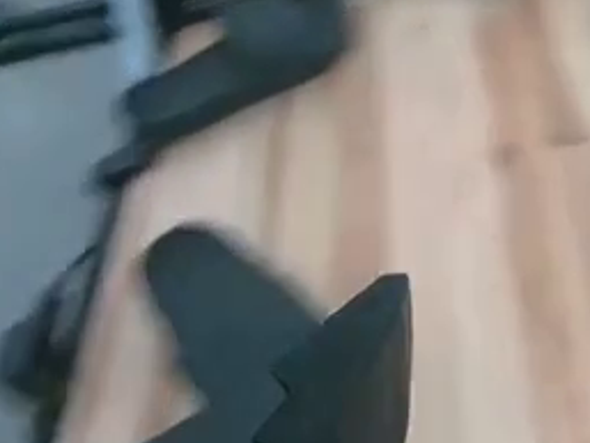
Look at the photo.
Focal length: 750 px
Input: point (363, 379) or point (226, 125) nearer to camera
Answer in a sentence.
Output: Point (363, 379) and point (226, 125) differ in depth, and the closer of them is point (363, 379).
Input: Quick one: depth of point (382, 51)? Measure in cm. Answer in a sentence.
Output: Point (382, 51) is at a depth of 71.2 cm.
Input: What's the distance between point (536, 200) and point (226, 125)? Measure in cm. Answer in a sentence.
Output: Taking depth into account, point (536, 200) and point (226, 125) are 31.1 cm apart.
Input: I wonder if point (127, 86) is further away from the camera than point (536, 200). True or false?
Output: true
